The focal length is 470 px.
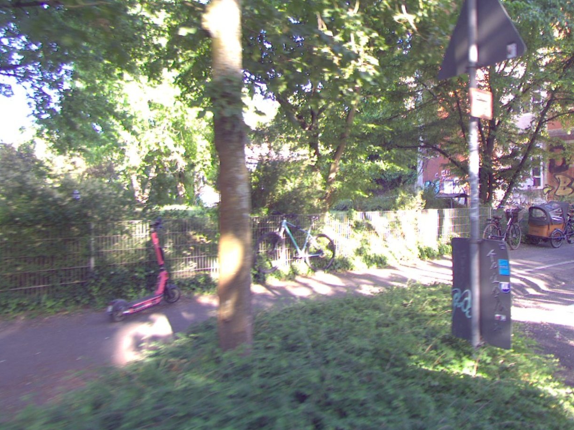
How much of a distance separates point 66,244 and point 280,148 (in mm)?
4944

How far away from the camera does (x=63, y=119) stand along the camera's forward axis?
11379 millimetres

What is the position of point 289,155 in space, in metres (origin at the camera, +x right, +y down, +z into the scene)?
(0.08, -1.25, 10.24)

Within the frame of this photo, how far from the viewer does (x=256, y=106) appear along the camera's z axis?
10.3 feet

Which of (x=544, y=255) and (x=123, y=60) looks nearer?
(x=123, y=60)

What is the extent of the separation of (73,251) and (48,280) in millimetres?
561

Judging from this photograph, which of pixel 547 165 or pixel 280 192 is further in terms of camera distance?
pixel 547 165

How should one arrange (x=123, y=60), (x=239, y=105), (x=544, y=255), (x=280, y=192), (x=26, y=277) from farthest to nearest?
(x=544, y=255) > (x=280, y=192) > (x=26, y=277) > (x=123, y=60) > (x=239, y=105)

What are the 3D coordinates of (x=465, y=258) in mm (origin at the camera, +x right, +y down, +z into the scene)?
(4157, 972, 10620)

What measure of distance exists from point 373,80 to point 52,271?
18.3 ft

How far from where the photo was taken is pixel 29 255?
6.49m

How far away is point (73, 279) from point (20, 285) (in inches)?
28.1

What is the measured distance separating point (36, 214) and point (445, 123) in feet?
37.2

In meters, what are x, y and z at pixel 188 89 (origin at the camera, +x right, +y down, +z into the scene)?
(-3.09, -3.85, 15.09)

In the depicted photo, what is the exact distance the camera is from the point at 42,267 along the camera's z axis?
6800 millimetres

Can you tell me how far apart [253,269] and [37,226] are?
3.33 meters

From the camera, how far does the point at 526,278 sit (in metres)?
8.42

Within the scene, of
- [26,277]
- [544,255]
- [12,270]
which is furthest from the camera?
[544,255]

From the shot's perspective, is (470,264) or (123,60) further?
(470,264)

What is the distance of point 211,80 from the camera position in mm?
3144

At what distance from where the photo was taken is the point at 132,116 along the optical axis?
29202mm

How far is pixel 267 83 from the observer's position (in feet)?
14.1

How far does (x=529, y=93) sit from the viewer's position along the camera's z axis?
18100mm
